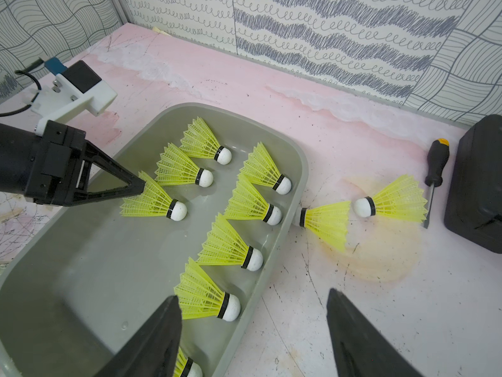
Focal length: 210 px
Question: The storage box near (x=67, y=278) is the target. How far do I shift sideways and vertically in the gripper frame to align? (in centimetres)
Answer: left by 24.3cm; down by 13.7cm

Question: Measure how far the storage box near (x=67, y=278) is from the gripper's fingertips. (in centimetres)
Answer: 30.8cm

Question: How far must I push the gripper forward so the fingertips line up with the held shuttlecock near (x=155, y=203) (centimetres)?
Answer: 18.5cm

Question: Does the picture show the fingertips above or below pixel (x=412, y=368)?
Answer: above

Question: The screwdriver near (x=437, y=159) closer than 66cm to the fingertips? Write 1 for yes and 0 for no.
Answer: 1

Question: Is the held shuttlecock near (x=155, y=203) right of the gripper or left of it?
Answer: left

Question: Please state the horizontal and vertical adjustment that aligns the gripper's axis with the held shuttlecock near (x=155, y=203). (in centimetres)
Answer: left by 13.4cm; down by 6.4cm

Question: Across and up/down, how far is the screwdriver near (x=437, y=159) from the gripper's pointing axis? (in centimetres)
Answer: right by 29.1cm; down by 2.9cm

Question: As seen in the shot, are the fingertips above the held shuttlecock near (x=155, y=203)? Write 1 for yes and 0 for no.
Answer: 0

